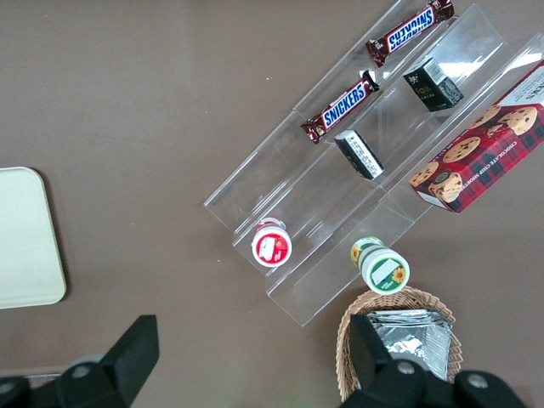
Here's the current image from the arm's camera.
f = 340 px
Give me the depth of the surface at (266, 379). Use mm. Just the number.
658
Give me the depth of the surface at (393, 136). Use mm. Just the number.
588
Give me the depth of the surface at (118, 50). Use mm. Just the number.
550
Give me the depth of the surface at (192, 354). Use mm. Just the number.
645
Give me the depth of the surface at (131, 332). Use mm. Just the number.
121
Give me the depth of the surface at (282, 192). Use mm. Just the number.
596
